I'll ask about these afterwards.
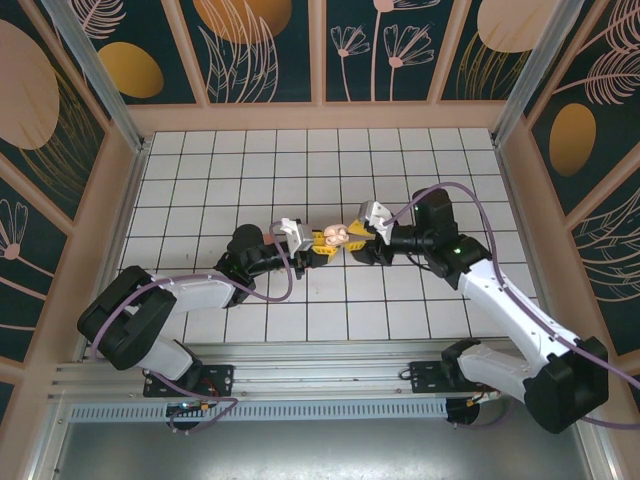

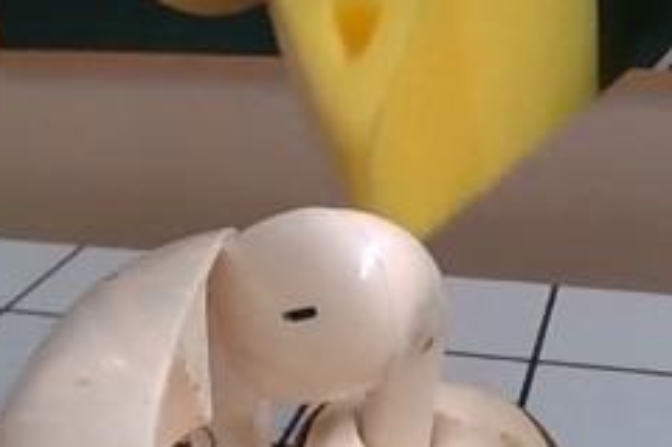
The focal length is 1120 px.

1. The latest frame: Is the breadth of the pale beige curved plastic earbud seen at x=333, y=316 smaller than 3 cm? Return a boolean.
true
